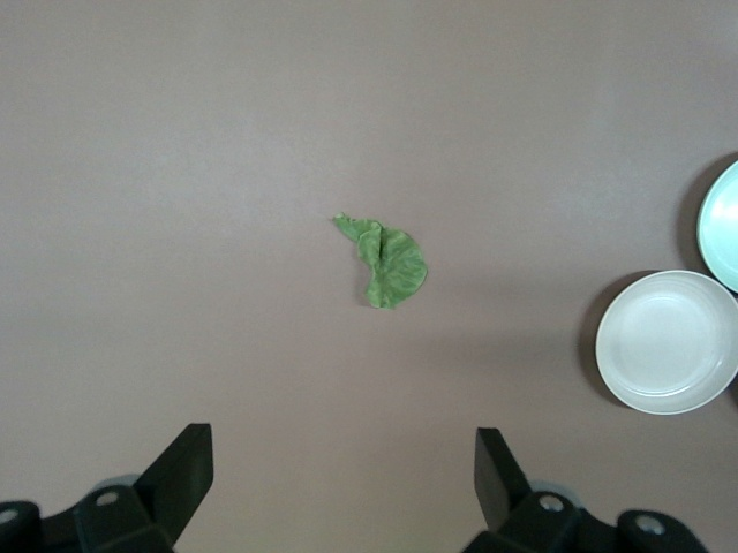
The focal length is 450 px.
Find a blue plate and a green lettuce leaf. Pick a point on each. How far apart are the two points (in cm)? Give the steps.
Blue plate: at (718, 213), depth ~ 58.1 cm
Green lettuce leaf: at (393, 256), depth ~ 59.8 cm
Offset in the image plane ~ 43.0 cm
Depth offset = 59.8 - 58.1 = 1.7 cm
Distance = sqrt(offset in the image plane**2 + depth offset**2) = sqrt(43.0**2 + 1.7**2) = 43.0 cm
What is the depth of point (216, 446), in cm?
64.5
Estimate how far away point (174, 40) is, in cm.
57.1
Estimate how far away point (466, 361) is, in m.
0.625
